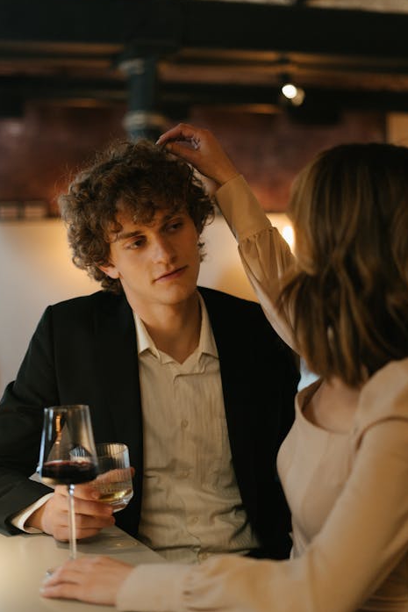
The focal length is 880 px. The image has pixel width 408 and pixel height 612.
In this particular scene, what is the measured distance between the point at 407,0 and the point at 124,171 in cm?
486

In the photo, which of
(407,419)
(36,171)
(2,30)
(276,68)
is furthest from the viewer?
(36,171)

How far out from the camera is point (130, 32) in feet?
19.3

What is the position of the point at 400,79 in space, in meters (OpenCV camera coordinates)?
(2.02, -2.33, 9.02)

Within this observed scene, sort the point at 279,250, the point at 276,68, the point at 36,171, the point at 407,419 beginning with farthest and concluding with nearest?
1. the point at 36,171
2. the point at 276,68
3. the point at 279,250
4. the point at 407,419

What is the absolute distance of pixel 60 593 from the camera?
1.47 m

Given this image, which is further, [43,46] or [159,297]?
[43,46]

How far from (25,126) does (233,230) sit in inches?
257

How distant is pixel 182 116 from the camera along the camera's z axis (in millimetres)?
8733

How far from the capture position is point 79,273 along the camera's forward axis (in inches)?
240

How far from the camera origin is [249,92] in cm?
857

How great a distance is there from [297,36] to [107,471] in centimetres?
506

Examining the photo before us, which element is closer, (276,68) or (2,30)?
(2,30)

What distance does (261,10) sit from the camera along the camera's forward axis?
6.15m

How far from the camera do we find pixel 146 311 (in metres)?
2.31

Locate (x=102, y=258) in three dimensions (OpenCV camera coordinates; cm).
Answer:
(-28, -13, 242)

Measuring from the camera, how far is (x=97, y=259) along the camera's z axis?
243 cm

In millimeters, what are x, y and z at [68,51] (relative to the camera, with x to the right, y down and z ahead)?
(-978, -1829, 6291)

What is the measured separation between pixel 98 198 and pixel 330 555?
4.54 ft

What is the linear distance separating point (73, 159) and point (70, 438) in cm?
712

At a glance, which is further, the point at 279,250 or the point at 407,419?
the point at 279,250

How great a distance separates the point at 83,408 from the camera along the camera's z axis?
1.59 metres

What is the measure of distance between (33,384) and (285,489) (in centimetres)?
94
